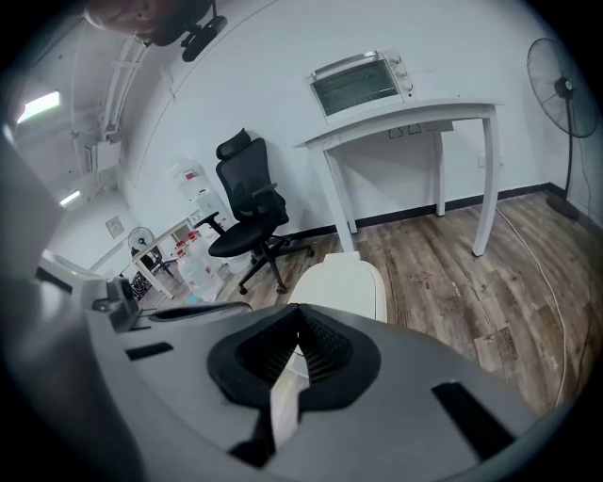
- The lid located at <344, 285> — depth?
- Approximately 31.7 centimeters.
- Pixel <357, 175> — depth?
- Approximately 97.0 centimeters.
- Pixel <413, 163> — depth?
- Approximately 78.8 centimeters.
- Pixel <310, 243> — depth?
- Approximately 130.3 centimeters.
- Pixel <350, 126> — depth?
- Approximately 39.0 centimeters.
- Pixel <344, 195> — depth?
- Approximately 105.7 centimeters.
